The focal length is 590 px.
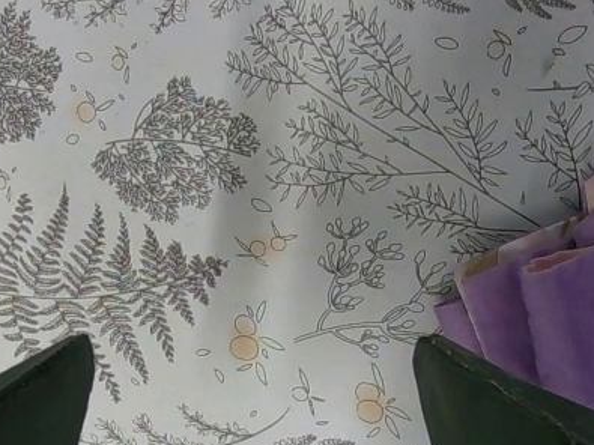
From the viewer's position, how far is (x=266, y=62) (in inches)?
9.05

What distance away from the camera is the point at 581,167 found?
0.207 meters

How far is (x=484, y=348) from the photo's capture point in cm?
20.7

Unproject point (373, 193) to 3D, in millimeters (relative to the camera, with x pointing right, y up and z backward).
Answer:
(28, 11, -225)

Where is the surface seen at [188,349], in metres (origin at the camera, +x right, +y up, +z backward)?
(-0.048, -0.056, -0.253)

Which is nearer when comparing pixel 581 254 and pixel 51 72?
pixel 581 254

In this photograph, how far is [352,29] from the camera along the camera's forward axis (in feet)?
0.725

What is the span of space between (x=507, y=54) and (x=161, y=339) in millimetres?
176

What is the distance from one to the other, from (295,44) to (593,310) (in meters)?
0.139

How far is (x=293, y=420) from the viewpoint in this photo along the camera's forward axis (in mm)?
244

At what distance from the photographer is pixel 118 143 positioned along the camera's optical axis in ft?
0.818

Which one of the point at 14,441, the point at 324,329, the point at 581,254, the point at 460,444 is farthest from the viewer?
the point at 324,329

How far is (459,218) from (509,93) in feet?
0.150

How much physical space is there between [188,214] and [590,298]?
0.496 ft

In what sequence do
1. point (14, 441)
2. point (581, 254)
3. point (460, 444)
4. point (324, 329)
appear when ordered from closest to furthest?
point (14, 441), point (460, 444), point (581, 254), point (324, 329)

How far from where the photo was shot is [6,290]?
0.273 metres

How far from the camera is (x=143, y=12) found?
0.787 feet

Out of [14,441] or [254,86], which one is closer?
[14,441]

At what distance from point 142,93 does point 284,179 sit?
0.070m

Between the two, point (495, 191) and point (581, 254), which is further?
point (495, 191)

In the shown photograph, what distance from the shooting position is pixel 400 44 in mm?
217

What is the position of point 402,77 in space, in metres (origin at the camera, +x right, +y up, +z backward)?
(0.037, 0.052, -0.218)

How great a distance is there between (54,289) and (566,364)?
0.214 m
